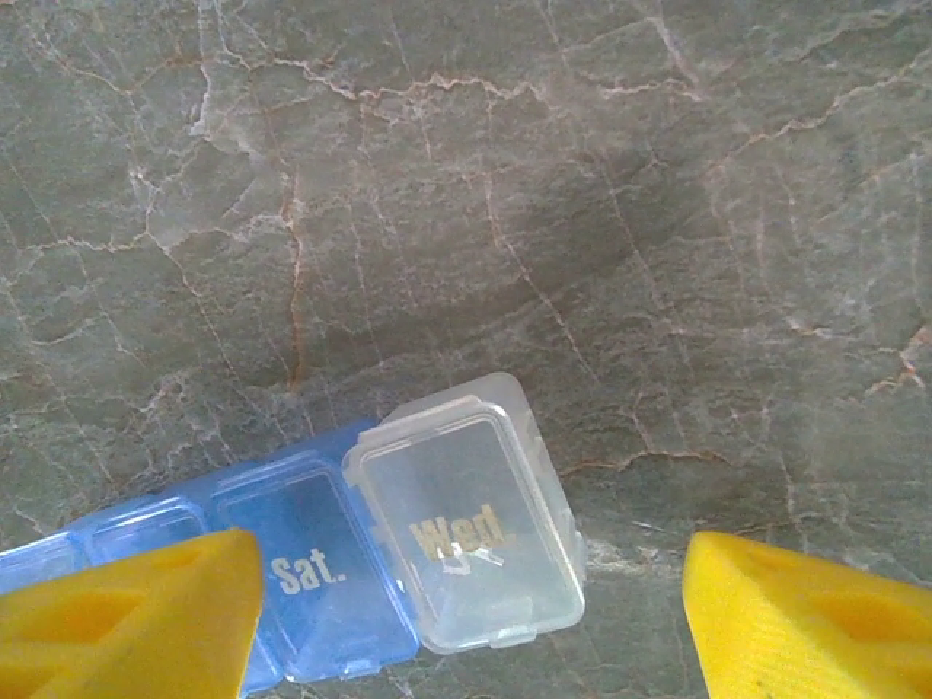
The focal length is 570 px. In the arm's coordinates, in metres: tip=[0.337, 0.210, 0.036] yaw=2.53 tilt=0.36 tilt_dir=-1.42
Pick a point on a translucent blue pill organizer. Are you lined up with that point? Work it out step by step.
Translucent blue pill organizer: pixel (412, 530)
Going straight down, the gripper lands at: (474, 558)
Error right in the image ≈ -0.009 m
Error up in the image ≈ 0.006 m
Image right, in the arm's axes = (cos(yaw), sin(yaw)) = (cos(2.53), sin(2.53)) = (-0.819, 0.574)
Image up, in the arm's axes = (-sin(yaw), cos(yaw)) = (-0.574, -0.819)
Move = error right × image right + error up × image up = -0.009 × (-0.819, 0.574) + 0.006 × (-0.574, -0.819) = (0.004, -0.010) m
Goal = tip + move = (0.337, 0.210) + (0.004, -0.010) = (0.341, 0.200) m
Distance to move = √(0.004² + (-0.010)²) = 0.011 m
Lined up (within 0.02 m)? 0.011 < 0.02, so yes
